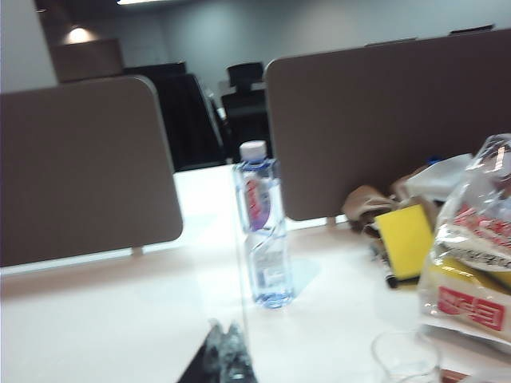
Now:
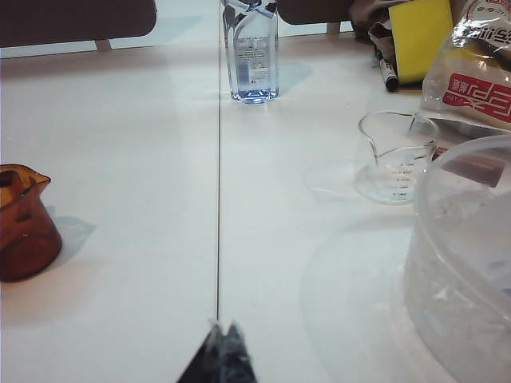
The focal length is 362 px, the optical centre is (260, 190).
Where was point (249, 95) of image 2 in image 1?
[269, 299]
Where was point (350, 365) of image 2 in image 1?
out of view
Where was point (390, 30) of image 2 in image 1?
[379, 231]
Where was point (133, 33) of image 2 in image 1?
[165, 238]
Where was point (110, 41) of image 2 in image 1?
[143, 248]
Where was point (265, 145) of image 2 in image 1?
[290, 358]
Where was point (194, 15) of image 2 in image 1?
[211, 211]
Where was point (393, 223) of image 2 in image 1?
out of view
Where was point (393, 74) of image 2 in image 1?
[390, 272]
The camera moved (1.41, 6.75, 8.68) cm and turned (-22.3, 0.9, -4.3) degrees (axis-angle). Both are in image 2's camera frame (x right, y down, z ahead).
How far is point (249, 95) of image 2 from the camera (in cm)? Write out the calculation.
Same point in image 1: (269, 299)
Lens distortion: small
Corrected for the turn = (269, 299) rotated by (22.3, -0.9, 4.3) degrees = (260, 155)
Parallax in y = 155 − 95 = 60 px
Pixels from centre = 155 − 190 = -35 px
Depth = (focal length × move down − pixels from centre × move ahead) ÷ parallax = (362 × 6.75 − (-35) × 8.68) ÷ 60 = (2443.5 − (-303.8)) ÷ 60 = 2747.3 ÷ 60 = 45.8 cm
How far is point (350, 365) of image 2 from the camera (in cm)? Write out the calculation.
Same point in image 1: out of view, so can't triangulate
Depth ≈ 19.6 cm
